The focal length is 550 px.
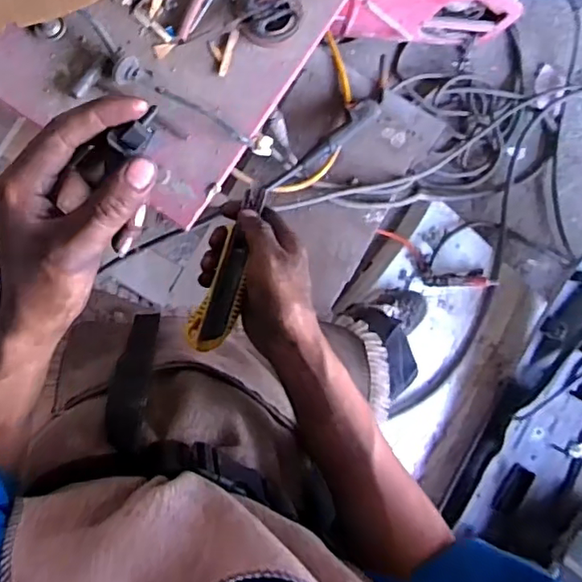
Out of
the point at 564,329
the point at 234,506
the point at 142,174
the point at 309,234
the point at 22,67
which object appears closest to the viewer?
the point at 142,174

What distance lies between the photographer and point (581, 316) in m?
1.49

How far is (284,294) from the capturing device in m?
0.44

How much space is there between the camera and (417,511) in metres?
0.45

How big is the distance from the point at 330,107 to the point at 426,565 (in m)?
1.02

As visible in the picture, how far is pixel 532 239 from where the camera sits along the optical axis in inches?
63.13

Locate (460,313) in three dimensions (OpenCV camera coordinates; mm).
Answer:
(401, 33, 1521)

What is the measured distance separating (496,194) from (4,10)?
136.3cm

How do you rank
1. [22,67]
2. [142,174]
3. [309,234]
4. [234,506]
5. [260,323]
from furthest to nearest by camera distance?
[309,234]
[22,67]
[260,323]
[234,506]
[142,174]

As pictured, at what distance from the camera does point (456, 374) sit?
1.54m

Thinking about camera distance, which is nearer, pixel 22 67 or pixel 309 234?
pixel 22 67

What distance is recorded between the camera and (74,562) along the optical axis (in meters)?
0.28

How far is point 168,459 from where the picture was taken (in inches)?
15.81

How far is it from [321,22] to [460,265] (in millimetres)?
1034

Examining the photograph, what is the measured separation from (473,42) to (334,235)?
714 mm

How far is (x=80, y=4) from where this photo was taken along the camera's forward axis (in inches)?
20.36

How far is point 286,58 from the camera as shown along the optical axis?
0.61m

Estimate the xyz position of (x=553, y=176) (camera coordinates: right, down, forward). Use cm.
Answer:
(68.9, -33.4, 162.1)

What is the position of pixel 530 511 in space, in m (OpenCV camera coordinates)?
(0.529, 0.481, 1.559)

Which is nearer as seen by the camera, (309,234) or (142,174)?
(142,174)

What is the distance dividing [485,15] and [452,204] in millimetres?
491

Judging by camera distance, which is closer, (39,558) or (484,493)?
(39,558)

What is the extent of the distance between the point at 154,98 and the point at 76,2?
0.14 m
